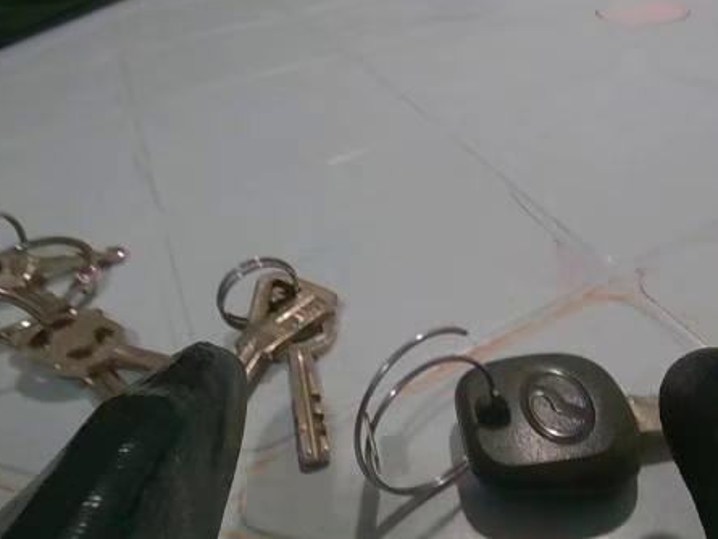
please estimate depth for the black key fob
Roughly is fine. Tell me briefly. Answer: From where the picture was taken, the black key fob is about 112 mm away.
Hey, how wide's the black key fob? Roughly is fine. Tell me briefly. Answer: The real-world width of the black key fob is close to 31 mm.
